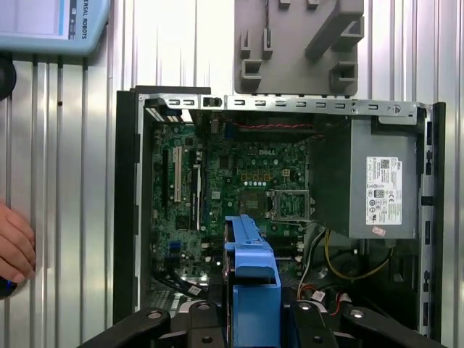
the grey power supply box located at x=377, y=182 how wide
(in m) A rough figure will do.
0.15m
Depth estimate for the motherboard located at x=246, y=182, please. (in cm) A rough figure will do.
Close to 45cm.
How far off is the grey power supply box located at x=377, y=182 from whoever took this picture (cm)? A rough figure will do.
Around 33cm.
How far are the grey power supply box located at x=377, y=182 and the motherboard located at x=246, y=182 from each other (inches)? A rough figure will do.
Estimated: 8in.
